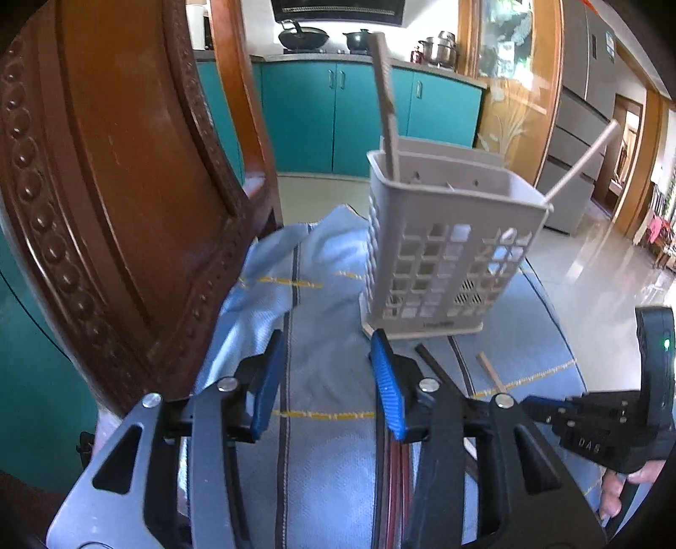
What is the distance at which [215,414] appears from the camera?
63 millimetres

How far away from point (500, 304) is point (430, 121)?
1.38 meters

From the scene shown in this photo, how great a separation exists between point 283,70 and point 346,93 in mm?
389

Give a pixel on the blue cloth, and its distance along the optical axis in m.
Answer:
[313, 465], 0.150 m

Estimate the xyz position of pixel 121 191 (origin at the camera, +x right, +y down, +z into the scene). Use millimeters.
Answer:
(-103, -40, 94)

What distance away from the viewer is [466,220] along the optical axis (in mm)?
150

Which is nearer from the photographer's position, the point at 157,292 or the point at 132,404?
the point at 132,404

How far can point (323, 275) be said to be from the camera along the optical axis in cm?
29.2

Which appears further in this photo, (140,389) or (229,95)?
(229,95)

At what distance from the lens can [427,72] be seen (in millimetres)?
1027

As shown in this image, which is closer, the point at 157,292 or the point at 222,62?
the point at 157,292

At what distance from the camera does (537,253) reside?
3.714 feet

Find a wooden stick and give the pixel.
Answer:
(387,106)

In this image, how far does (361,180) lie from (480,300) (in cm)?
147.5

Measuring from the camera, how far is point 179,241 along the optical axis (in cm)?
14.6

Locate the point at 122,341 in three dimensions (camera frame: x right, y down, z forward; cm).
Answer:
(-9.7, 3.2, 9.1)

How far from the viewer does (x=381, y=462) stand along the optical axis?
0.15 meters

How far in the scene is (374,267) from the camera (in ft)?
0.63

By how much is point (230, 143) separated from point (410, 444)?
1205 mm
